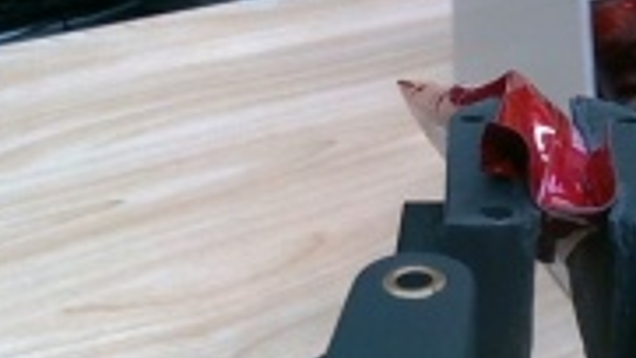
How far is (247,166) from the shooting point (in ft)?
1.208

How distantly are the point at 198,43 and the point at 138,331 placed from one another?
0.704 feet

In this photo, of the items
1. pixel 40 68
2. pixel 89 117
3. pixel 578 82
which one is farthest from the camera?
pixel 40 68

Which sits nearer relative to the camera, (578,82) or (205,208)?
(578,82)

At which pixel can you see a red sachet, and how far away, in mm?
[539,149], 89 mm

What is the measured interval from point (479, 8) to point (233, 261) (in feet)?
0.461

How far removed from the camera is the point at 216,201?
1.152 ft

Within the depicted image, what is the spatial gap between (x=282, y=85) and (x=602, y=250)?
0.346 meters

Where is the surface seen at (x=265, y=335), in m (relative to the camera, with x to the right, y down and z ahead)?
(-0.017, 0.056, 0.289)

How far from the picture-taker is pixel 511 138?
94mm

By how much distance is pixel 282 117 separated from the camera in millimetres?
398

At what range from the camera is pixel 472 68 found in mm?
313

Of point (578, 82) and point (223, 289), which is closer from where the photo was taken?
point (578, 82)

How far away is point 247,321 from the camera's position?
11.62 inches

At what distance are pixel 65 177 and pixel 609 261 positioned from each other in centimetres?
33.0

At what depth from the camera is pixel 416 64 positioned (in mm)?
424

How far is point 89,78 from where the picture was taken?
0.445 metres

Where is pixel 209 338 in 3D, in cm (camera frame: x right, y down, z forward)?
(-3.7, 5.7, 29.1)
